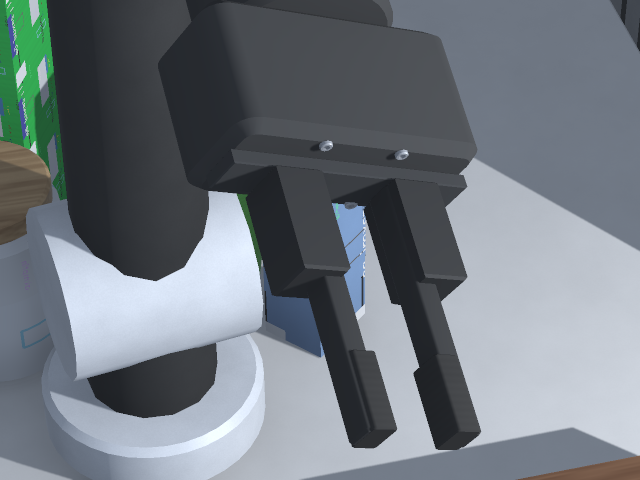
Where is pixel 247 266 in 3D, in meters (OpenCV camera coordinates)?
(-0.038, 0.014, 1.154)

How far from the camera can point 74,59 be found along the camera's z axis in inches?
41.11

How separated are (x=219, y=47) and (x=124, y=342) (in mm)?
383

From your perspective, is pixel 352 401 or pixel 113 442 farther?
pixel 113 442

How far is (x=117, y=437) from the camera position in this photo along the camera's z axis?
1200mm

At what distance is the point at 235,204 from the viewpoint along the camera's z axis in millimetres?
1159

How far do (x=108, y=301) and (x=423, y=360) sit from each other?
0.371m

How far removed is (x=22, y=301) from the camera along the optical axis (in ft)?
4.061

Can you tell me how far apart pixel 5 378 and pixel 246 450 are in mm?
149

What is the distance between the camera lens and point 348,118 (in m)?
0.801

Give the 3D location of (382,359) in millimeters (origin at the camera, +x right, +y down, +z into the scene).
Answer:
(36, 69, 1290)

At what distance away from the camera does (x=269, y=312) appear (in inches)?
51.01

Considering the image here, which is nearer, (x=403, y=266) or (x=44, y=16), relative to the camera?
(x=403, y=266)

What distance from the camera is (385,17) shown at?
0.842 metres

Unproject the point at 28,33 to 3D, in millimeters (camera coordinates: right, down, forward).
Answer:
(-165, -117, 1263)

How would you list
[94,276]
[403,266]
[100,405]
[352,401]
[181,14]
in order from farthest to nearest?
[100,405], [94,276], [181,14], [403,266], [352,401]

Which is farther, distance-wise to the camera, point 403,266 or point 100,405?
point 100,405

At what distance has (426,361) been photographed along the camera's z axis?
2.586 feet

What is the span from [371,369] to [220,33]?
13.2cm

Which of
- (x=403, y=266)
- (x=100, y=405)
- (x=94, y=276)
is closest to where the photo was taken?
(x=403, y=266)

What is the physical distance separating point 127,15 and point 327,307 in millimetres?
289

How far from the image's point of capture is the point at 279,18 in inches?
31.87

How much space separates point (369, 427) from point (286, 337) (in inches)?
21.66
